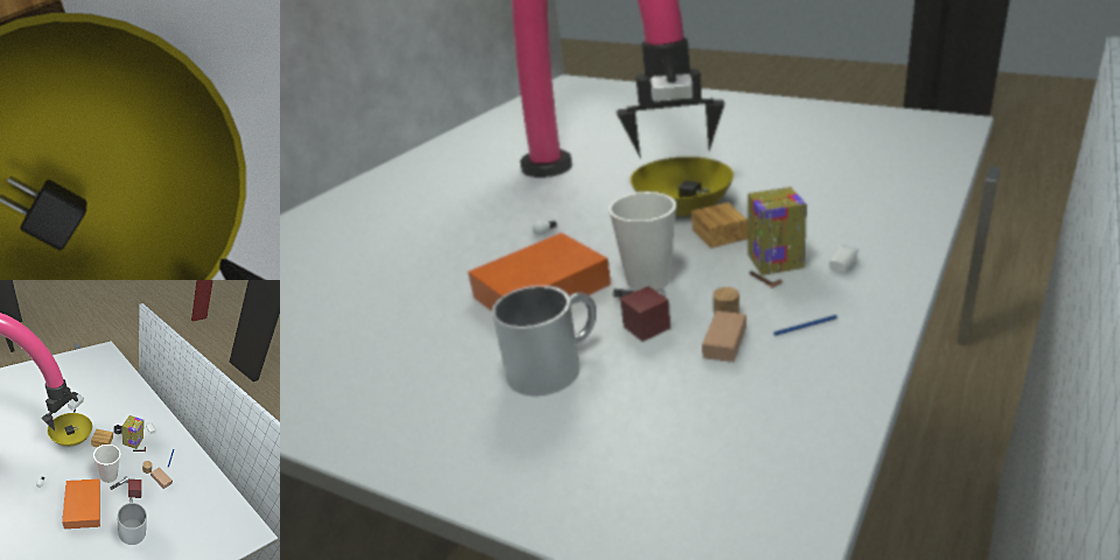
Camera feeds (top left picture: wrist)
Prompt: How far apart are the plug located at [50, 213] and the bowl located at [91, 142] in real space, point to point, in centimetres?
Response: 4.7 cm.

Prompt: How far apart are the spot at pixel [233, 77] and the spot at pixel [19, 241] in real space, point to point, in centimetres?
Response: 15.4 cm.

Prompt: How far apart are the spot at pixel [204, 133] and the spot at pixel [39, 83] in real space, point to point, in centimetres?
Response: 8.5 cm.

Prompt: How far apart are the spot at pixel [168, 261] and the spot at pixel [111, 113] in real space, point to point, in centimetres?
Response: 8.9 cm.

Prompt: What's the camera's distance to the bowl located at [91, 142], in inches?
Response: 7.4 in.

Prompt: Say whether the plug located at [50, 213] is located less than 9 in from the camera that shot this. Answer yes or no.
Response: Yes.

